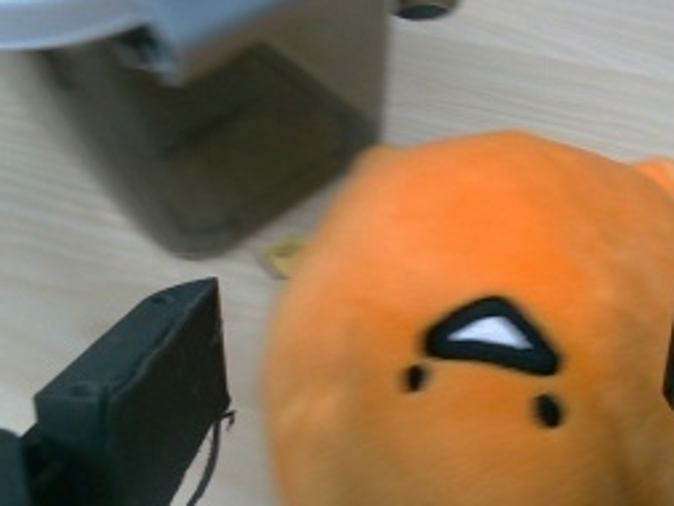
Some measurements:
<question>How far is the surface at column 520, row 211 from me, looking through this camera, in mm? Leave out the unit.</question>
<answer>129</answer>
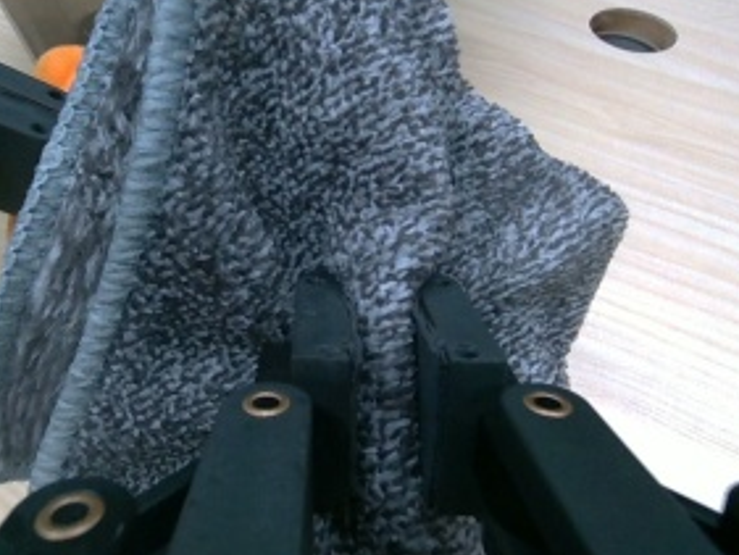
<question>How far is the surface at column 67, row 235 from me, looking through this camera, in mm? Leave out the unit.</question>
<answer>88</answer>
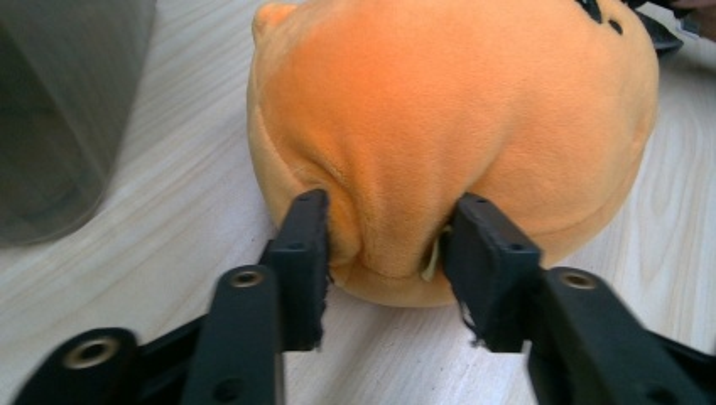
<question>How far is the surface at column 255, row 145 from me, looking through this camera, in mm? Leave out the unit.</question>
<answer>111</answer>
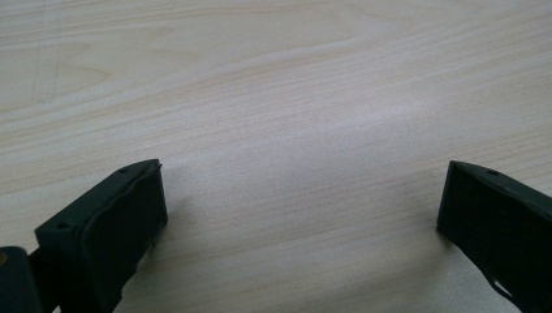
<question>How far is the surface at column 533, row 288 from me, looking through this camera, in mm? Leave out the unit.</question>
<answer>62</answer>
